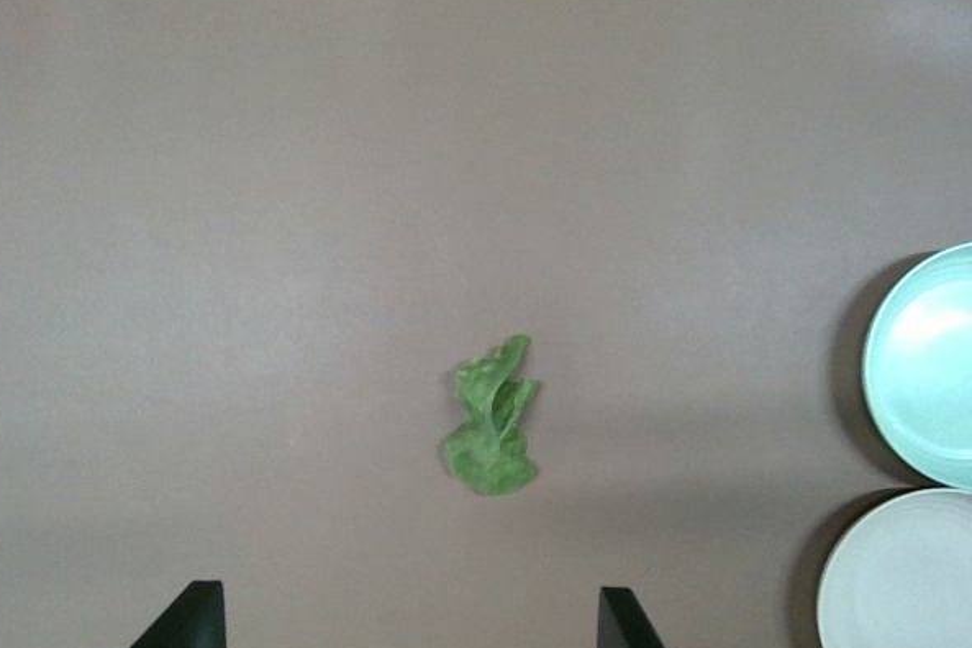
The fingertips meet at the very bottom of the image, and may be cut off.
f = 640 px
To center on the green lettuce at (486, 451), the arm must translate right.
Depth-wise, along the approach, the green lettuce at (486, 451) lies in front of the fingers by 32.0 cm.
